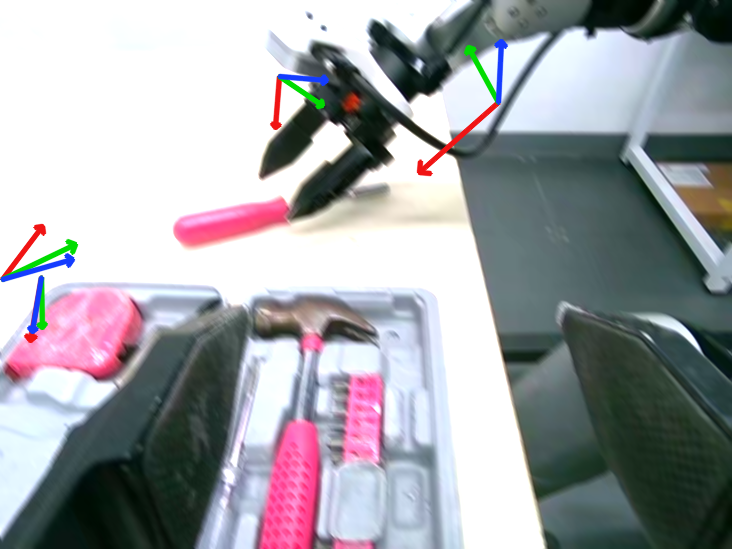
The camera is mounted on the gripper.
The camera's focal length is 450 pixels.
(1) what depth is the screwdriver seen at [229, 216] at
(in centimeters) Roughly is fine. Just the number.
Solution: 33
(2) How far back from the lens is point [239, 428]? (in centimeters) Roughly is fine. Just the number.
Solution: 22
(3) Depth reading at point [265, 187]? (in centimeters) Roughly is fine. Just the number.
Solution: 39
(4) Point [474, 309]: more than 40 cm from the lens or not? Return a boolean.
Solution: false
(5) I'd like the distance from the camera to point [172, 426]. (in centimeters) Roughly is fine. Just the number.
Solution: 6
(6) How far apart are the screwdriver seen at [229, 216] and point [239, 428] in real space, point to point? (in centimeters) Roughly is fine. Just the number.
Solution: 17
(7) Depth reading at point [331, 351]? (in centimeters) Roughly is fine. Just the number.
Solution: 25
